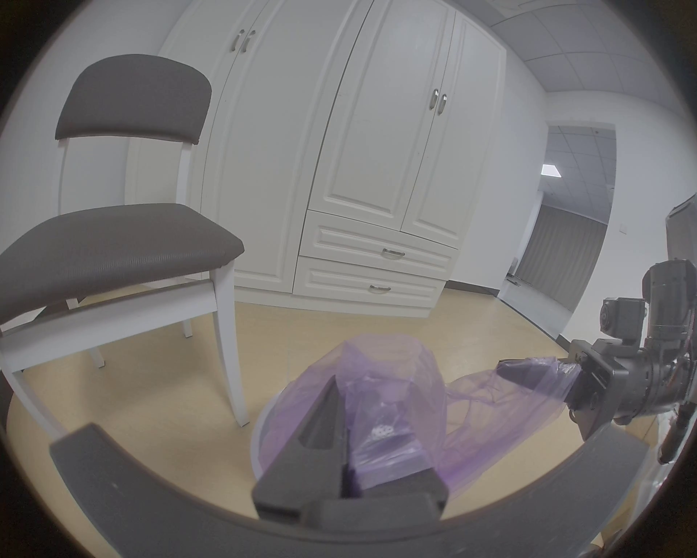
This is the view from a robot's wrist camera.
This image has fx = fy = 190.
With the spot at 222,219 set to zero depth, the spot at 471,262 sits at one hundred ten centimetres.
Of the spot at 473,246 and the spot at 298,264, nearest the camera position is the spot at 298,264.
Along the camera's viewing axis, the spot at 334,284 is eighty-four centimetres out.
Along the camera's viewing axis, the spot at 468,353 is eighty-four centimetres out.
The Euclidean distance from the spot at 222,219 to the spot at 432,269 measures ninety-seven centimetres.
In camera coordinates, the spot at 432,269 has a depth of ninety-two centimetres.
